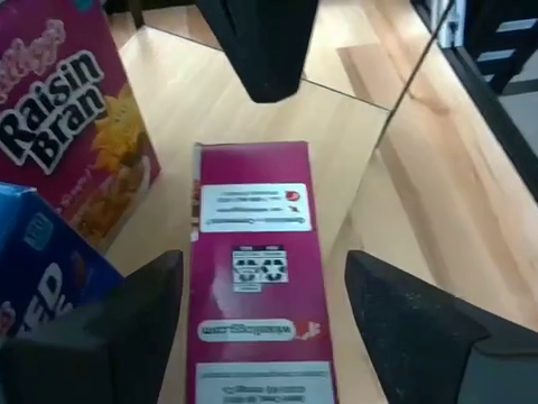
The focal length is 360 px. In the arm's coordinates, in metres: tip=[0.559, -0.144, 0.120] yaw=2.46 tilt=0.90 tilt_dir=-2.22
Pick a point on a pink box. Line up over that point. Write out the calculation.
Pink box: at (258, 247)
Where the gripper would land: (269, 277)
Gap right in the image ≈ -0.003 m
Gap up in the image ≈ 0.010 m
Image right, in the arm's axes = (cos(yaw), sin(yaw)) = (cos(2.46), sin(2.46)) = (-0.777, 0.630)
Image up, in the arm's axes = (-sin(yaw), cos(yaw)) = (-0.630, -0.777)
Move = gap right * image right + gap up * image up = -0.003 * (-0.777, 0.630) + 0.010 * (-0.630, -0.777) = (-0.004, -0.010) m
Goal = tip + move = (0.559, -0.144) + (-0.004, -0.010) = (0.555, -0.154) m
Distance to move = sqrt((-0.004)^2 + (-0.010)^2) = 0.011 m
Lined up before moving (within 0.02 m)? 0.011 < 0.02, so yes
